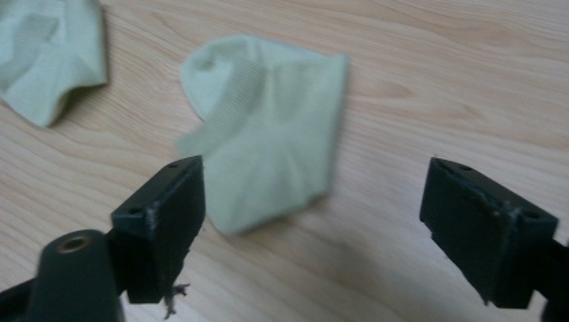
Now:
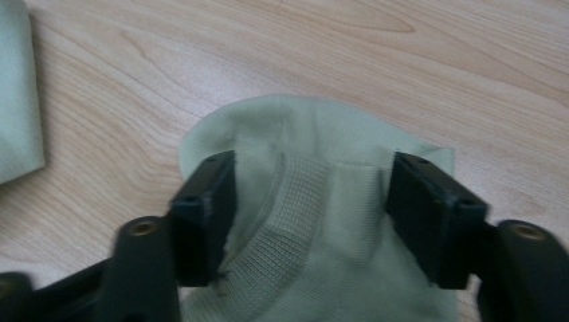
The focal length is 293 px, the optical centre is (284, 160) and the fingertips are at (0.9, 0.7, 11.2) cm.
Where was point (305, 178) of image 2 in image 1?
[246, 73]
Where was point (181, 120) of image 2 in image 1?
[184, 56]
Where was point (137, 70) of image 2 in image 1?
[161, 33]
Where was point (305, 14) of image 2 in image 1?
out of view
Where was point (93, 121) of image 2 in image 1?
[135, 61]
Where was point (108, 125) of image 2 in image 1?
[143, 62]
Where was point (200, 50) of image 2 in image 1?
[199, 19]
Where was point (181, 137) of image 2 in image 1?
[183, 65]
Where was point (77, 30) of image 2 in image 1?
[127, 14]
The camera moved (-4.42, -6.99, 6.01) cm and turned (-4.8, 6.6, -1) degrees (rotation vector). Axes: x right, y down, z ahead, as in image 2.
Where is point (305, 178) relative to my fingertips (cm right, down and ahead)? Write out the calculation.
In image 1: (246, 73)
Lens distortion: small
With the camera's turn undone = (246, 73) rotated by (4.8, -6.6, 1) degrees = (211, 42)
Disparity in y = 42 - 178 = -136 px
Pixels from centre = 42 - 160 = -118 px
Depth = (focal length × move down - pixels from centre × move ahead) / disparity = (293 × (-6.99) - (-118) × 6.01) / (-136) = (-2048.07 - (-709.18)) / (-136) = -1338.89 / (-136) = 9.8 cm
Right of the camera = (x - centre x) × depth / focal length = (305 - 284) × 9.8 / 293 = 0.7 cm
Down from the camera = (y - centre y) × depth / focal length = (178 - 160) × 9.8 / 293 = 0.6 cm
From the fingertips = (right, down, depth) - fingertips = (0.7, 0.6, 9.8) - (0.9, 0.7, 11.2) = (-0.2, -0.1, -1.4) cm
Between the fingers? yes
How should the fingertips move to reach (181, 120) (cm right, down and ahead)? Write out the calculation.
In image 1: (184, 56)
Lens distortion: small
With the camera's turn undone = (184, 56) rotated by (4.8, -6.6, 1) degrees = (142, 19)
Disparity in y = 19 - 120 = -101 px
Pixels from centre = 19 - 160 = -141 px
Depth = (focal length × move down - pixels from centre × move ahead) / disparity = (293 × (-6.99) - (-141) × 6.01) / (-101) = (-2048.07 - (-847.41)) / (-101) = -1200.66 / (-101) = 11.9 cm
Right of the camera = (x - centre x) × depth / focal length = (181 - 284) × 11.9 / 293 = -4.2 cm
Down from the camera = (y - centre y) × depth / focal length = (120 - 160) × 11.9 / 293 = -1.6 cm
From the fingertips = (right, down, depth) - fingertips = (-4.2, -1.6, 11.9) - (0.9, 0.7, 11.2) = (-5.1, -2.3, 0.7) cm
Between the fingers? no
